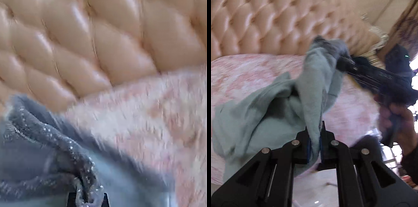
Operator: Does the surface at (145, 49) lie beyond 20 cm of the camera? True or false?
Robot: True.
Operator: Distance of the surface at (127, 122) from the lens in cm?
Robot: 44.4
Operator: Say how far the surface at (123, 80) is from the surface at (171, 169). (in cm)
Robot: 32.5
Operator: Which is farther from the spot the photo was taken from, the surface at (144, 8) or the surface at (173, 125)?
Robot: surface at (144, 8)
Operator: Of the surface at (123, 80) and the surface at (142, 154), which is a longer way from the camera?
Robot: surface at (123, 80)
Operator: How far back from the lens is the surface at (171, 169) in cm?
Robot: 31.0
